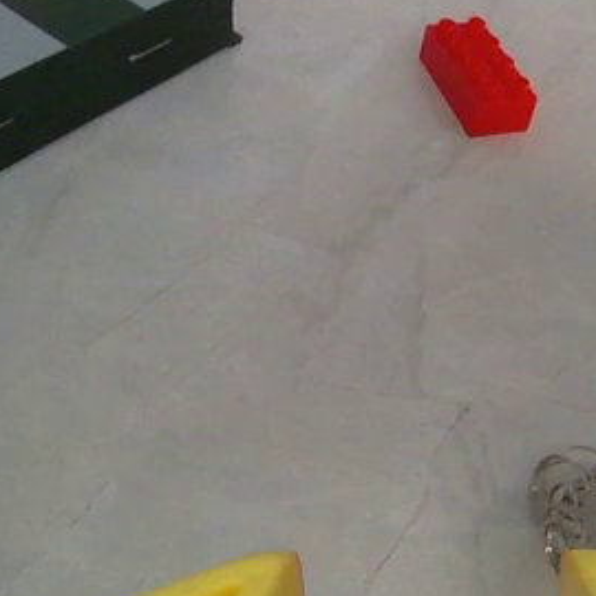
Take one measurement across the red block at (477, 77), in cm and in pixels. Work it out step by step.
Real span ≈ 3.6 cm
Edge pixels: (444, 98), (510, 57)
Span in the image = sqrt((510 - 444)^2 + (98 - 57)^2) = 78 px
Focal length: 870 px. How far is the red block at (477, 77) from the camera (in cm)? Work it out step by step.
Depth = focal length * real span / span in the image = 870 * 3.6 / 78 = 40.2 cm
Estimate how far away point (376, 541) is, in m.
0.261
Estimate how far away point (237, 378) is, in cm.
29.0
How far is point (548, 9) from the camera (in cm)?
49.2
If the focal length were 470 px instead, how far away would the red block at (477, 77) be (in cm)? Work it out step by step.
Depth = focal length * real span / span in the image = 470 * 3.6 / 78 = 21.7 cm
